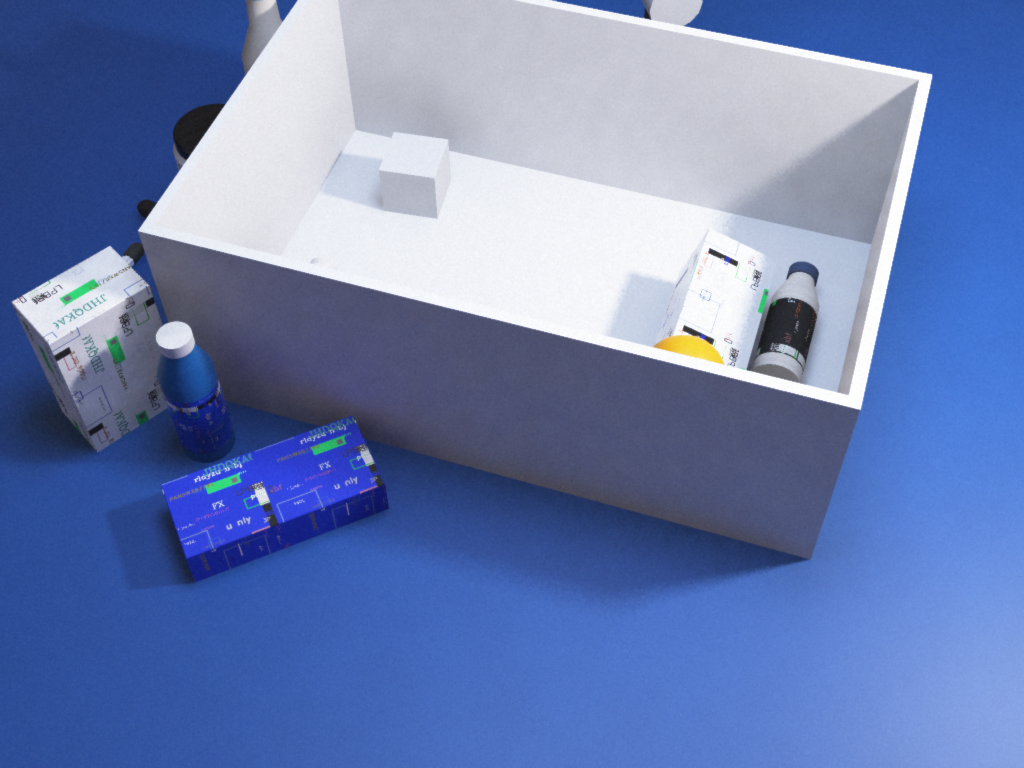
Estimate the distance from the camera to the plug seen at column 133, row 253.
137 cm
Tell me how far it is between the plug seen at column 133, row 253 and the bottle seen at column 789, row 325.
67 cm
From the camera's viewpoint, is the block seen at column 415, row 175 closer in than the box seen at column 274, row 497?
No
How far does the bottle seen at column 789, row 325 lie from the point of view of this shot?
126 cm
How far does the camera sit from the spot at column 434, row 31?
135 cm
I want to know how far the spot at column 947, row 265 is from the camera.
137 cm
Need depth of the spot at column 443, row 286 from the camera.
136 cm
